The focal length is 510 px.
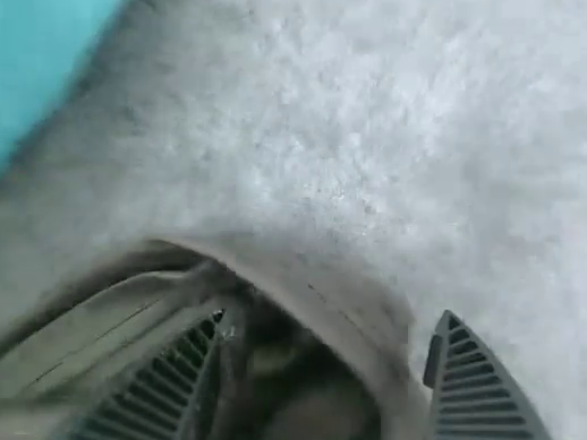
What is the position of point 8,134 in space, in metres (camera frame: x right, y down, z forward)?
(-0.075, -0.023, 0.134)

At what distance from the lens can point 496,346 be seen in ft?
0.61

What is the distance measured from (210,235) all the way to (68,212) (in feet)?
0.14

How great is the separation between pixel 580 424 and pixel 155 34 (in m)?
0.21

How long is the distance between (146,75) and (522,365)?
6.52 inches

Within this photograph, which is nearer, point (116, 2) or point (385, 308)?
point (116, 2)

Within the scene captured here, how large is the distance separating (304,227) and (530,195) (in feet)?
0.28

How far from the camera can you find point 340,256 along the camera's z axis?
0.567ft

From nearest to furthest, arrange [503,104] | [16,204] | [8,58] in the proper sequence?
[8,58]
[16,204]
[503,104]

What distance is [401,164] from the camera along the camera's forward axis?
0.578 ft

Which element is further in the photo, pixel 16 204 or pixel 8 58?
pixel 16 204

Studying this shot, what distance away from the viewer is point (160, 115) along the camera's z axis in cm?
15.9

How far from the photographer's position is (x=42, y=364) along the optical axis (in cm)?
14.4

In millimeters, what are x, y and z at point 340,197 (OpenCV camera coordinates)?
(16, -8, 172)

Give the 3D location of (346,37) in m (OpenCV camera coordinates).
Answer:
(0.017, -0.060, 0.170)

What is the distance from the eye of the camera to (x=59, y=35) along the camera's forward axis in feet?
0.41

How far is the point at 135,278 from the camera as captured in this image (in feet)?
0.48

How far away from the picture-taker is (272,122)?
0.545 ft

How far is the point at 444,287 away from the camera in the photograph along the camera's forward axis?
0.18 meters

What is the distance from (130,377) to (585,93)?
18.2cm

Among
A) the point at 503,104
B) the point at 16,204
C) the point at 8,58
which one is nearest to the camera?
the point at 8,58

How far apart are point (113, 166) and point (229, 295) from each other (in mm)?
54

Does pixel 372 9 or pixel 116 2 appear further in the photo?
pixel 372 9
